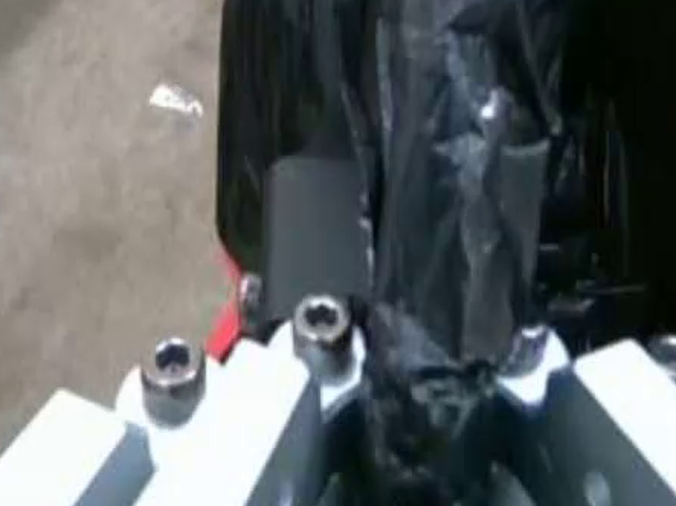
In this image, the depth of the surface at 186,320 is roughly 611mm.
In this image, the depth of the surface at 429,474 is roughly 96mm.
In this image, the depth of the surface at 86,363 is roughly 565mm.
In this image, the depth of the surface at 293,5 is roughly 128mm.
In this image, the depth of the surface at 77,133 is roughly 647mm.
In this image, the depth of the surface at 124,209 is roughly 631mm.
